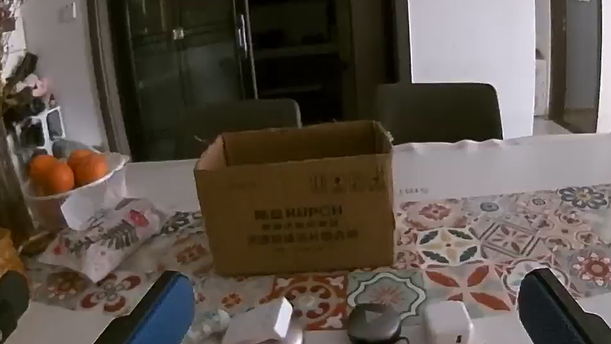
Input: In a smallest-to-largest lineup, would putting the white cube charger at (446, 321) after the cardboard box at (286, 200) be a mistake?
Output: Yes
Input: If held right in front of the wrist camera, which would block more of the view, the cardboard box at (286, 200) or the white cube charger at (446, 321)?
Output: The cardboard box
